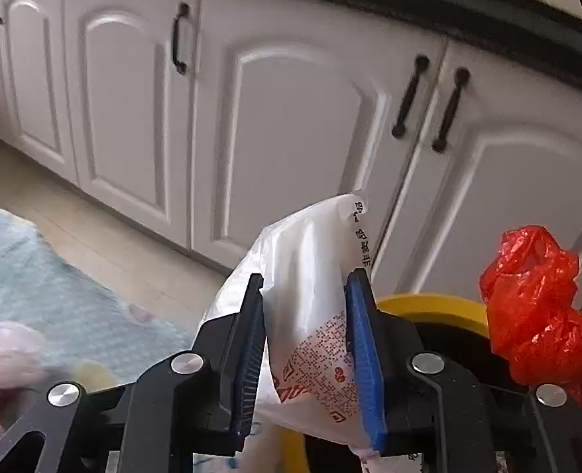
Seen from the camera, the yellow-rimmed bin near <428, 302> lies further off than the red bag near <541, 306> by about 20 cm.
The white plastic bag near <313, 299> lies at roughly 11 cm from the camera.
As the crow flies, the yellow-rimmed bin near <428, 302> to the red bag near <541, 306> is 20 cm.
